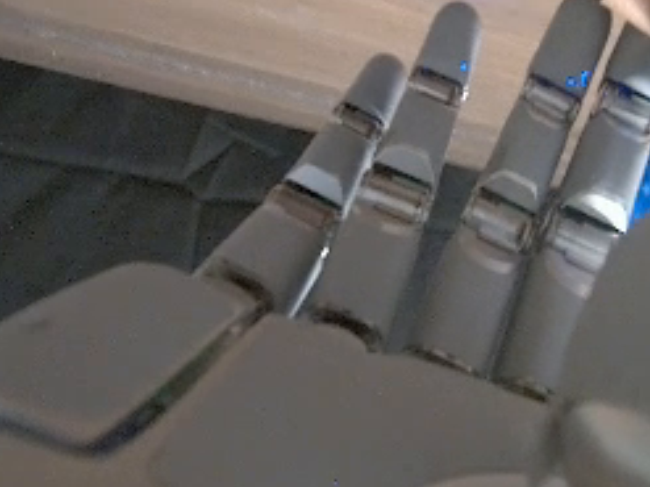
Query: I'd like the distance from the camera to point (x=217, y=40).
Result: 34.5 cm
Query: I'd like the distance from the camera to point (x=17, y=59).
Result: 71.7 cm
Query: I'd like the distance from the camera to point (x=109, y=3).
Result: 32.4 cm
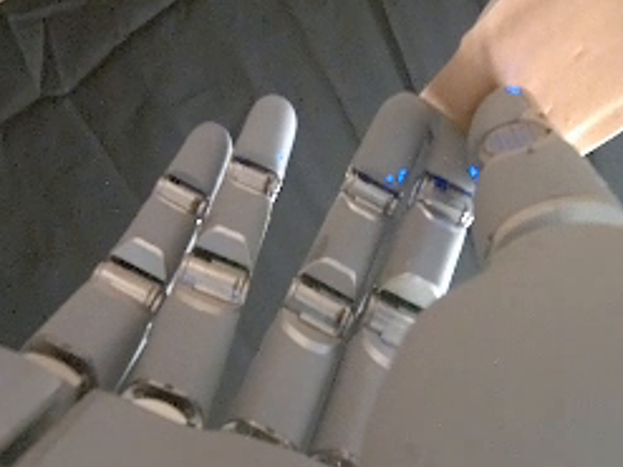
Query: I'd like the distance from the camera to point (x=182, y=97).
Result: 72.9 cm
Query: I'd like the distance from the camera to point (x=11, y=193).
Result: 73.8 cm
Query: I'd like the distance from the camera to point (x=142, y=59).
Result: 71.0 cm
